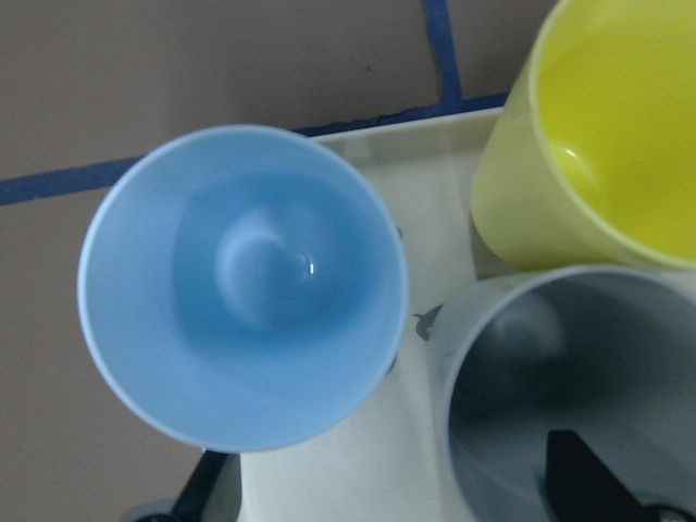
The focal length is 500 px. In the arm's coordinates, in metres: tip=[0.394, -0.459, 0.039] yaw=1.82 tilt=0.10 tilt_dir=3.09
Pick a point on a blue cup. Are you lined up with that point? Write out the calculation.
Blue cup: pixel (243, 282)
Spot straight below the gripper: (379, 404)
Error right in the image ≈ -0.052 m
Error up in the image ≈ 0.050 m
Image right, in the arm's axes = (cos(yaw), sin(yaw)) = (cos(1.82), sin(1.82)) = (-0.247, 0.969)
Image up, in the arm's axes = (-sin(yaw), cos(yaw)) = (-0.969, -0.247)
Move = error right × image right + error up × image up = -0.052 × (-0.247, 0.969) + 0.050 × (-0.969, -0.247) = (-0.036, -0.063) m
Goal = tip + move = (0.394, -0.459) + (-0.036, -0.063) = (0.358, -0.522) m
Length of the move = √((-0.036)² + (-0.063)²) = 0.073 m
Lined up (within 0.02 m)? 0.073 ≥ 0.02, so no
